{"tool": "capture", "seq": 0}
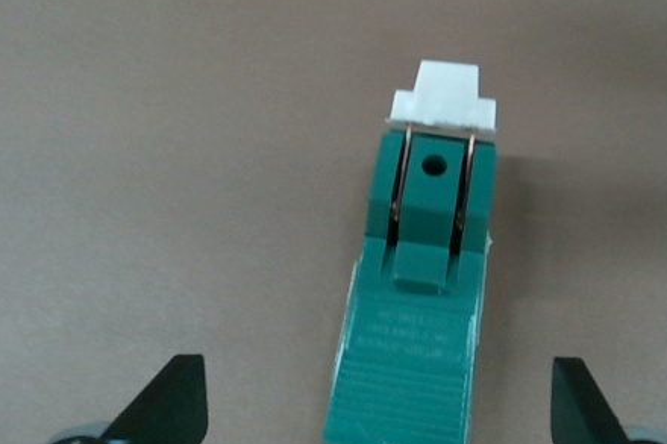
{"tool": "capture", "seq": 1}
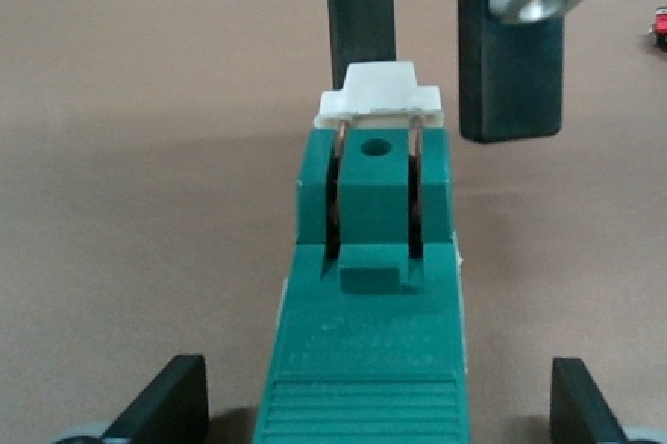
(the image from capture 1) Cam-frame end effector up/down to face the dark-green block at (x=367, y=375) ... Up.
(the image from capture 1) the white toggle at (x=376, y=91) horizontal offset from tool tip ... Left by 2 millimeters.
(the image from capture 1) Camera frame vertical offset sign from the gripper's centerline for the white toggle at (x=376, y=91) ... Up.
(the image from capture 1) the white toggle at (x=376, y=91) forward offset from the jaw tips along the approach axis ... 28 millimeters.
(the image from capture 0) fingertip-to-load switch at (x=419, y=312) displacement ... Right by 11 millimeters / up by 13 millimeters / forward by 28 millimeters.
